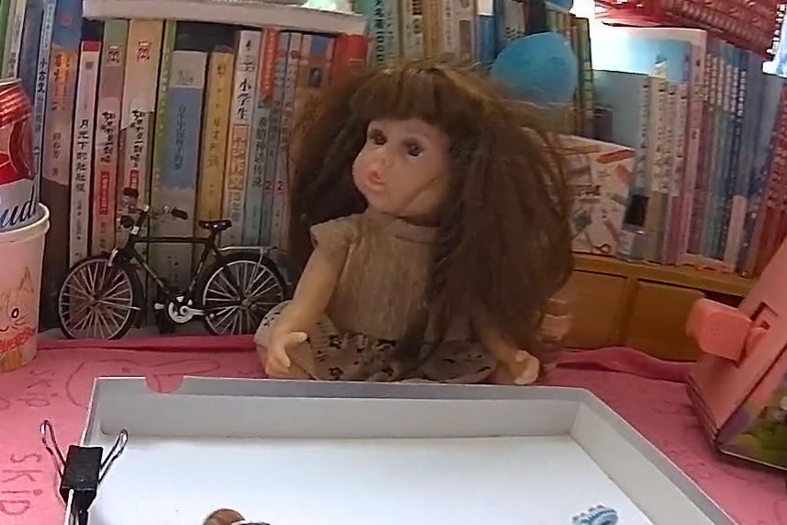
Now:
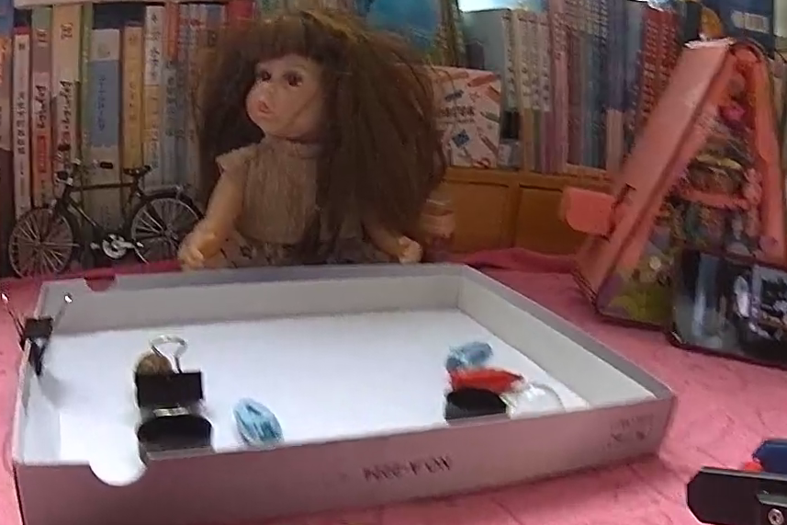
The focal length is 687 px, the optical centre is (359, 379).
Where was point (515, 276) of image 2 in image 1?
[625, 384]
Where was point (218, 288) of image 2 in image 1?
[304, 401]
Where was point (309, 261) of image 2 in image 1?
[409, 370]
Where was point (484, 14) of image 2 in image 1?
[618, 76]
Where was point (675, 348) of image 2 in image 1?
out of view
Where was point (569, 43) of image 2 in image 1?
[704, 120]
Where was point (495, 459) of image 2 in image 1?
out of view
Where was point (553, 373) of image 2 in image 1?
out of view
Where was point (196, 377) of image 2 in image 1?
out of view
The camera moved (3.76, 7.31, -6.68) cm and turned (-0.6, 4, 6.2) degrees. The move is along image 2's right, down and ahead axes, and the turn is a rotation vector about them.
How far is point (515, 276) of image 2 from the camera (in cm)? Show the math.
Match in image 1: (625, 384)
Lens distortion: too large to triangulate
Depth ≈ 64.5 cm
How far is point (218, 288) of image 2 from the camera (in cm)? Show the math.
Match in image 1: (304, 401)
Lens distortion: small
Corrected for the turn = (304, 401) rotated by (0.6, -4, -6.2) degrees = (258, 402)
Disparity in y = 402 - 288 = 114 px
Pixels from centre = 402 - 379 = 23 px
Depth = (focal length * move down - pixels from centre * move ahead) / disparity = (687 * 7.31 - 23 * (-6.68)) / 114 = (5021.97 - (-153.64)) / 114 = 5175.61 / 114 = 45.4 cm
